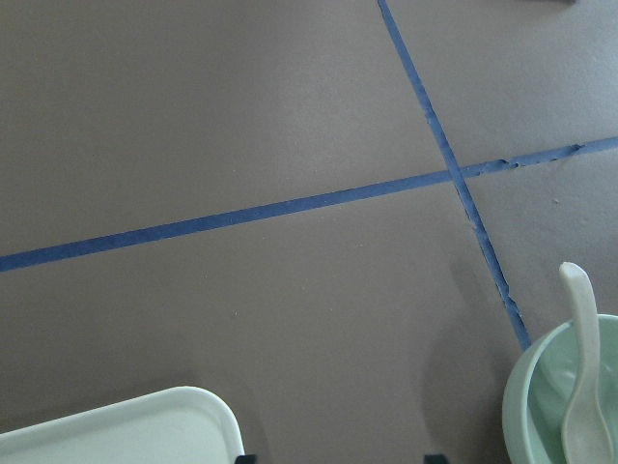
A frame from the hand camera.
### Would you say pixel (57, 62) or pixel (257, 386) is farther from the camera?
Pixel (57, 62).

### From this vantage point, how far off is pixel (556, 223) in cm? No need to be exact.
37 cm.

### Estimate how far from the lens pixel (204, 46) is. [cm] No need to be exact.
36 cm.

